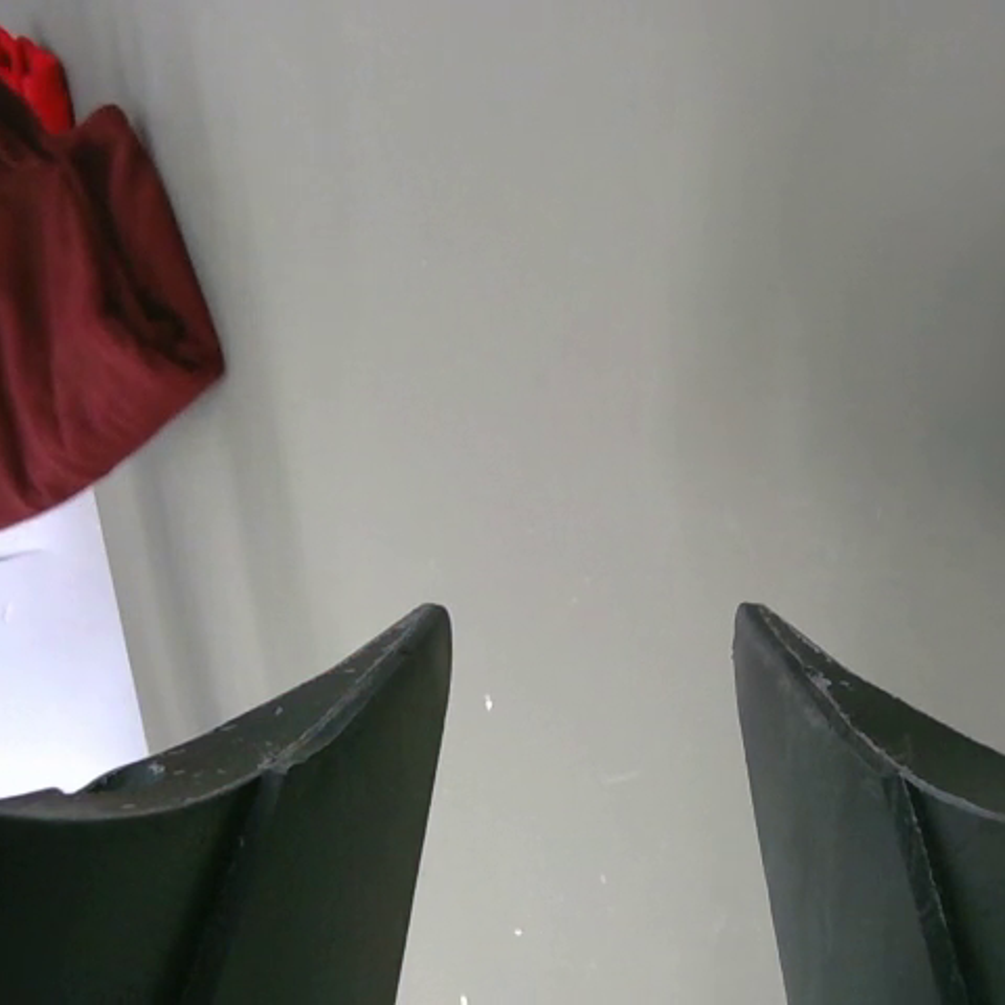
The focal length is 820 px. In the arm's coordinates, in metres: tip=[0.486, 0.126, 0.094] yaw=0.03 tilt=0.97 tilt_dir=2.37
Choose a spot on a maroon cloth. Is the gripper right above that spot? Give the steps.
Maroon cloth: pixel (78, 336)
Spot straight below the gripper: (809, 543)
Offset right in the image ≈ -0.372 m
Offset up in the image ≈ 0.041 m
Image right, in the arm's axes = (cos(yaw), sin(yaw)) = (cos(0.03), sin(0.03)) = (1.000, 0.030)
Image up, in the arm's axes = (-sin(yaw), cos(yaw)) = (-0.030, 1.000)
Move = offset right × image right + offset up × image up = -0.372 × (1.000, 0.030) + 0.041 × (-0.030, 1.000) = (-0.373, 0.030) m
Goal = tip + move = (0.486, 0.126) + (-0.373, 0.030) = (0.113, 0.156) m
Length of the move = √((-0.373)² + 0.030²) = 0.374 m
Lined up (within 0.02 m)? 0.374 ≥ 0.02, so no
